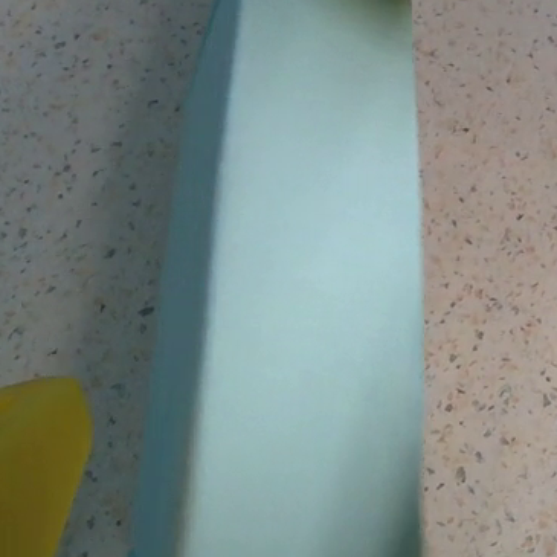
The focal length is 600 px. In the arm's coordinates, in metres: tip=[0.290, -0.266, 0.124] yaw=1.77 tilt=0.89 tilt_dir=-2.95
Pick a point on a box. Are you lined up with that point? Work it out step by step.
Box: at (310, 287)
Going straight down, the gripper lands at: (346, 416)
Offset right in the image ≈ -0.008 m
Offset up in the image ≈ 0.023 m
Image right, in the arm's axes = (cos(yaw), sin(yaw)) = (cos(1.77), sin(1.77)) = (-0.198, 0.980)
Image up, in the arm's axes = (-sin(yaw), cos(yaw)) = (-0.980, -0.198)
Move = offset right × image right + offset up × image up = -0.008 × (-0.198, 0.980) + 0.023 × (-0.980, -0.198) = (-0.021, -0.012) m
Goal = tip + move = (0.290, -0.266) + (-0.021, -0.012) = (0.269, -0.278) m
Distance to move = √((-0.021)² + (-0.012)²) = 0.024 m
Lined up (within 0.02 m)? 0.024 ≥ 0.02, so no
